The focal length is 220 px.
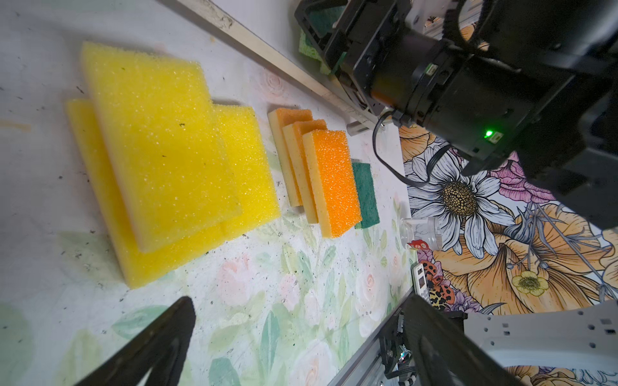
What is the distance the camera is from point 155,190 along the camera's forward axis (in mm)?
133

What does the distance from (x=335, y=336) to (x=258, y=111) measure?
31.1 cm

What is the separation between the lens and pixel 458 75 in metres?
0.150

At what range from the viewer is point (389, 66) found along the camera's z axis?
17.4 cm

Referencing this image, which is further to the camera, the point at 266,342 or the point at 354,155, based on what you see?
the point at 354,155

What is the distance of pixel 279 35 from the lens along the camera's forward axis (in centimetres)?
21.1

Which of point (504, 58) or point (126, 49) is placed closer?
point (504, 58)

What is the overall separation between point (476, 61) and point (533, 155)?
0.071 metres

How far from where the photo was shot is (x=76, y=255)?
0.133 meters

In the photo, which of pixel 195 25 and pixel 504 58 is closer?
pixel 504 58

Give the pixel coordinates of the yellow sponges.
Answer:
(160, 143)

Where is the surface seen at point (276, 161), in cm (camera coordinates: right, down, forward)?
(-3.1, -2.9, 27.5)

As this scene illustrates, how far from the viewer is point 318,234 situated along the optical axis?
0.319 m

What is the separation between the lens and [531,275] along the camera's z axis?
0.578 metres

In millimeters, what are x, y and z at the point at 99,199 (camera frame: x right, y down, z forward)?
(-124, 8, 134)

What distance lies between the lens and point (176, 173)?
5.62 inches

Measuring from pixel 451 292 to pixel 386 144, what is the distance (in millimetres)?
494

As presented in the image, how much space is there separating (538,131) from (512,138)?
2.0 cm
